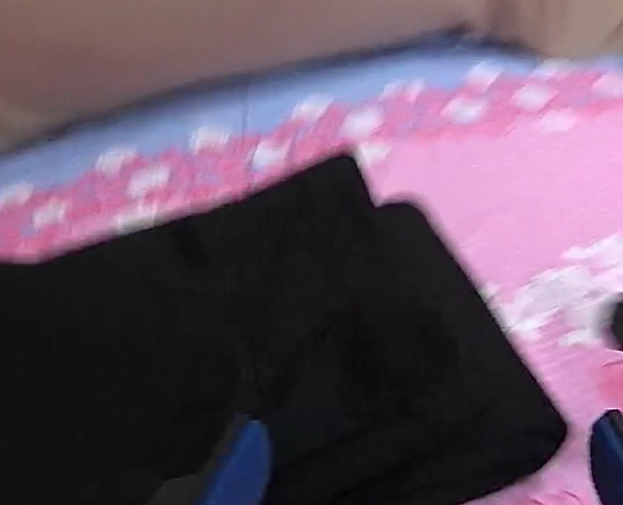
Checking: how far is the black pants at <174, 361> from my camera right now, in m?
Its depth is about 0.263 metres.

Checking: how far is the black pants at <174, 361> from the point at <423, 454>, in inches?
It's about 5.0 inches.

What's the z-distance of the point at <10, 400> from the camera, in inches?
Looks like 10.0 inches.

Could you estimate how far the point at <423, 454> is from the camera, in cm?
The point at <423, 454> sits about 19.7 centimetres away.

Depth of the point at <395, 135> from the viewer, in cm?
47.7 centimetres, roughly.

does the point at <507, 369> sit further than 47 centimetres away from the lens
no

